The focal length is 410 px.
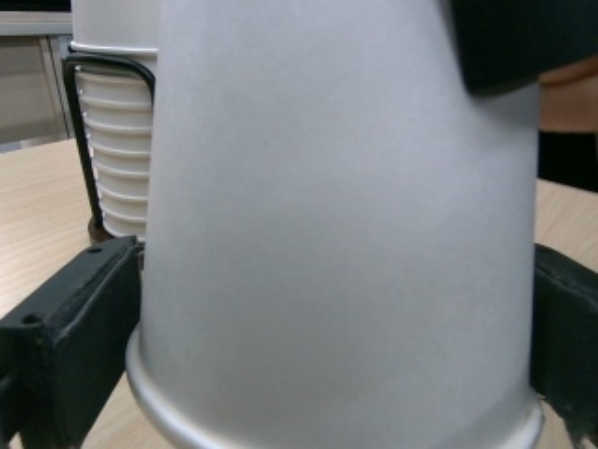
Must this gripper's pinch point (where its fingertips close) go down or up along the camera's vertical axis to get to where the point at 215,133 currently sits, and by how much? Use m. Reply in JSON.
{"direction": "up", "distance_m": 0.019}

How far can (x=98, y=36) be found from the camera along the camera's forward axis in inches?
8.31

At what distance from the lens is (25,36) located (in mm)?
1339

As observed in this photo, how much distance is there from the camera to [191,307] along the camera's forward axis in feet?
0.205

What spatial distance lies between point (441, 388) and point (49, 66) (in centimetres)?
175.5

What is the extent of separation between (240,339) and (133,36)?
0.205 m

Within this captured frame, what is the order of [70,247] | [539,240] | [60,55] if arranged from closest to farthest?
1. [70,247]
2. [539,240]
3. [60,55]

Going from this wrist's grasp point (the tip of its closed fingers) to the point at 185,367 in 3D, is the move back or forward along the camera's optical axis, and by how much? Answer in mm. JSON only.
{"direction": "back", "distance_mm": 48}

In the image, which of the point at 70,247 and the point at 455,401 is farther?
the point at 70,247

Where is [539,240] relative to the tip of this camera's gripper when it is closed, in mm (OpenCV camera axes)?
(184, 6, 215)

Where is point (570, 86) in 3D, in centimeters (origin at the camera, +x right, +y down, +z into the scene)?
(7.5, -3.8, 11.5)

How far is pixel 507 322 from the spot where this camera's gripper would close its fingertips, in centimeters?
5.6

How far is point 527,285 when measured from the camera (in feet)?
0.229

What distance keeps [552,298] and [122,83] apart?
221 millimetres

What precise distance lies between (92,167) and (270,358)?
248mm

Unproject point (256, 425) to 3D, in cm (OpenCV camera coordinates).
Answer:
(-0.6, 3.0, 6.1)

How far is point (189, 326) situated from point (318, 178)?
0.104 ft

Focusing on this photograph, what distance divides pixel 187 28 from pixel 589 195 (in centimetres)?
47.4

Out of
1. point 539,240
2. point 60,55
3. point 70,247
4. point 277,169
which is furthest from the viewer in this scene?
point 60,55

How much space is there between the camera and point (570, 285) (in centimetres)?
7.3

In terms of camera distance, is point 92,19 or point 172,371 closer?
point 172,371

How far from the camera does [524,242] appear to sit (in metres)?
0.066

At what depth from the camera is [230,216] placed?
57mm

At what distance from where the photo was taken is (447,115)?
62mm

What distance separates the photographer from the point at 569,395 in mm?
72

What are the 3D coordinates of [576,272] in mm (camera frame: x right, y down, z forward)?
(51, 9, 77)

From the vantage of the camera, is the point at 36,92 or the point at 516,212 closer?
the point at 516,212
